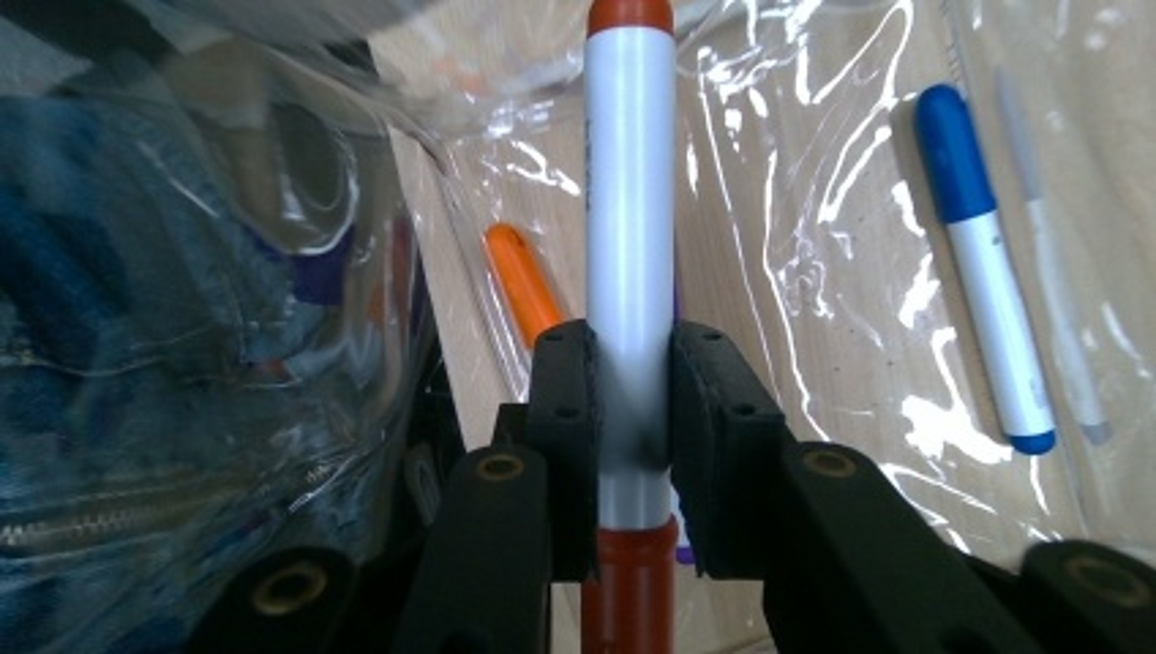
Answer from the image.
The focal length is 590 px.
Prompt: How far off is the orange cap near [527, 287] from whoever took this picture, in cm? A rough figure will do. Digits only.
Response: 22

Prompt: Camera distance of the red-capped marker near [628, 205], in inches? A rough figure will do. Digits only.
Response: 4

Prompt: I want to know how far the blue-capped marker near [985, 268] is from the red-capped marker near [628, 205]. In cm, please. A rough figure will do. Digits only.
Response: 16

